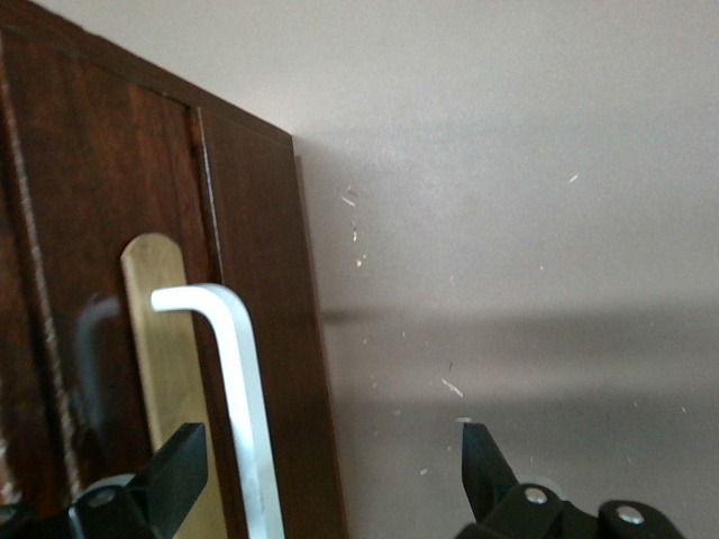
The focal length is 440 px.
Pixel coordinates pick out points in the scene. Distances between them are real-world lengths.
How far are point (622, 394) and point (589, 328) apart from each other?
0.045 metres

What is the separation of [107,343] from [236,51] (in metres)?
0.249

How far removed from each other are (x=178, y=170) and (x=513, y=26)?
0.706 ft

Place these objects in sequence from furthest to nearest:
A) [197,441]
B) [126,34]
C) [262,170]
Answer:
1. [126,34]
2. [262,170]
3. [197,441]

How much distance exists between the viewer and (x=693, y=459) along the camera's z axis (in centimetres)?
25.6

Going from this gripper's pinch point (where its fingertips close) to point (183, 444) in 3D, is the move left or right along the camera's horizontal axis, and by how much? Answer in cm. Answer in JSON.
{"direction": "left", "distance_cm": 4.5}

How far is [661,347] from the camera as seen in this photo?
255mm

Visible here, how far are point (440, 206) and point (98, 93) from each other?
19.5 centimetres

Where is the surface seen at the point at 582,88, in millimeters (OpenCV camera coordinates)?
(129, -110, 254)

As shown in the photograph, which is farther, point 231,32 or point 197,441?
point 231,32

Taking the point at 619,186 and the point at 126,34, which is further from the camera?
the point at 126,34

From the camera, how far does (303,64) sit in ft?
0.971

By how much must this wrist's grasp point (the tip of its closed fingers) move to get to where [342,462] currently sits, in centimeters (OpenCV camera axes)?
(-0.5, 7.4, 15.0)

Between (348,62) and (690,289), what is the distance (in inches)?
9.90

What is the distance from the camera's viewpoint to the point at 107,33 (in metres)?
0.333

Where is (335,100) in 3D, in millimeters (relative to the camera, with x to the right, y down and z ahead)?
(-19, -117, 293)

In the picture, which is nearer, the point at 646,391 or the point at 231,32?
the point at 646,391

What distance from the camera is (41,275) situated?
119 mm

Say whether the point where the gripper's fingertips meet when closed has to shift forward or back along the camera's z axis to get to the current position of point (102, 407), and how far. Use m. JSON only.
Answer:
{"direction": "back", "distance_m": 0.032}

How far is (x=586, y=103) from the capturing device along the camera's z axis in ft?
0.835

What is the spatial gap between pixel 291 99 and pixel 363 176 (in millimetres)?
75

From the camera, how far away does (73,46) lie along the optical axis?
0.140 meters

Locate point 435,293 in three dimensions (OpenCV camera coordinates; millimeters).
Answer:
(48, 13, 287)

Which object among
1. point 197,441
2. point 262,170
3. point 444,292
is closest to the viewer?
point 197,441

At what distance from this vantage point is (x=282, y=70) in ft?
0.985

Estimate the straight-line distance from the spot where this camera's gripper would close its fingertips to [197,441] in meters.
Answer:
0.050

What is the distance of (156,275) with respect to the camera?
15.6 centimetres
